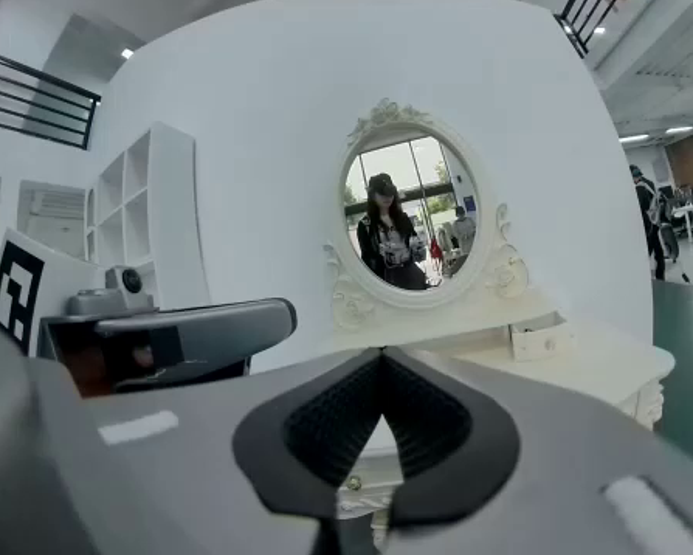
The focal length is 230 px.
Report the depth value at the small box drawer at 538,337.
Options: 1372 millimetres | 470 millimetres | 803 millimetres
470 millimetres
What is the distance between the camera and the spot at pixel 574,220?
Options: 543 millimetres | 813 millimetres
543 millimetres
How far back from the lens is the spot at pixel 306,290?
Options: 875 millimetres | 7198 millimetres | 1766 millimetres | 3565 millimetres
875 millimetres
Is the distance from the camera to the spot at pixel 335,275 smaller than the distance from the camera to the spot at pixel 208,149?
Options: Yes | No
Yes
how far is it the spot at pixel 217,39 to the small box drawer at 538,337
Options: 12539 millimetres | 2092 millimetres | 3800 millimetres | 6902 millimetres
2092 millimetres
